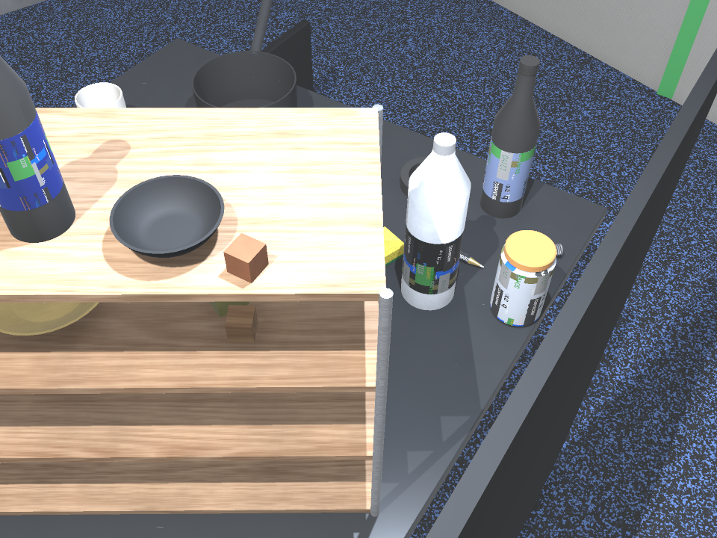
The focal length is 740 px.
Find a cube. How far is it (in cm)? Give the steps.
Location: (246, 258)
Edge pixels: (226, 248), (265, 266)
Size in pixels = sqrt((265 - 226)^2 + (266 - 248)^2) = 43 px
Real size ≈ 3.7 cm
Depth = focal length * real size / size in pixels = 740 * 3.7 / 43 = 63.7 cm
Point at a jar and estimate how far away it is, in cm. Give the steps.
Location: (523, 277)
Edge pixels: (511, 324), (535, 230)
Size in pixels = sqrt((535 - 511)^2 + (324 - 230)^2) = 97 px
Real size ≈ 15.4 cm
Depth = focal length * real size / size in pixels = 740 * 15.4 / 97 = 117.5 cm
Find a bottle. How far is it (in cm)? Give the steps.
Location: (435, 226)
Edge pixels: (406, 216), (463, 225)
Size in pixels = sqrt((463 - 406)^2 + (225 - 216)^2) = 58 px
Real size ≈ 8.4 cm
Depth = focal length * real size / size in pixels = 740 * 8.4 / 58 = 107.2 cm
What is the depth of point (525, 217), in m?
1.331
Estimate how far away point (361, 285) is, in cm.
63.4
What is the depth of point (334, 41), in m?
3.461
